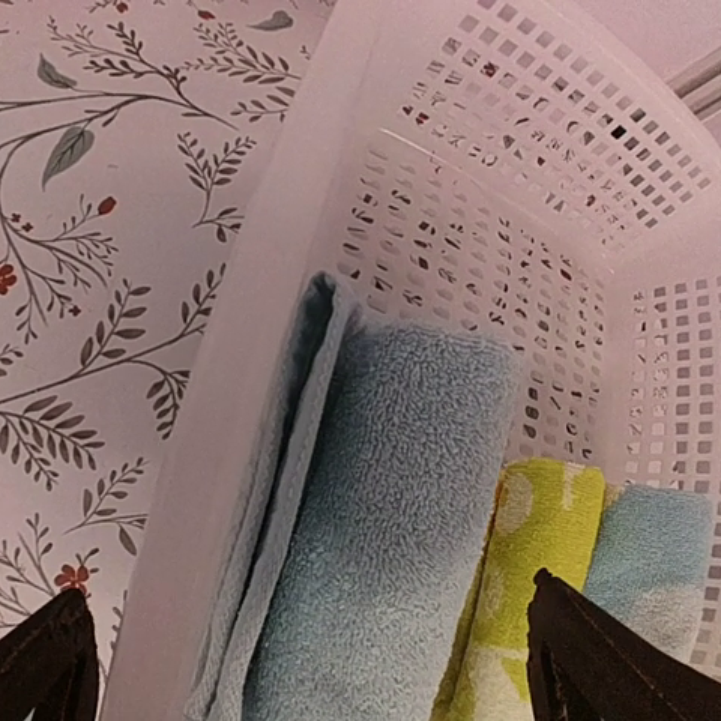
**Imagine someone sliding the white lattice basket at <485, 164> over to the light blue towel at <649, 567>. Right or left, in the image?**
right

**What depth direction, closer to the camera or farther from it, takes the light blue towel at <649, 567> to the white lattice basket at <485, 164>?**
farther

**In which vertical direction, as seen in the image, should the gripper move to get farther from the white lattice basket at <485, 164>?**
down

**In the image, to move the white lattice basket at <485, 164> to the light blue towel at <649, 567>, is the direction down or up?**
down

